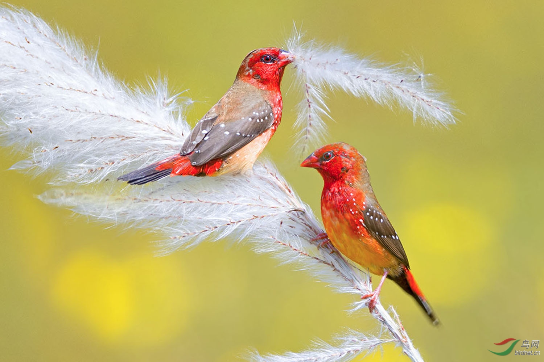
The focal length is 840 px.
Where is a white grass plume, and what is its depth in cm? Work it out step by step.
Location: (358, 84)
Edge pixels: (296, 76), (451, 106)
Apparent size = √((451 − 296)² + (106 − 76)²) = 158 px
Physical size ≈ 7.0 cm
Distance = focal length × physical size / apparent size = 840 × 7.0 / 158 = 37.2 cm
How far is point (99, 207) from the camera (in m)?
0.37
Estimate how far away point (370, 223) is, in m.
0.40
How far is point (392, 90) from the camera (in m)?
0.37
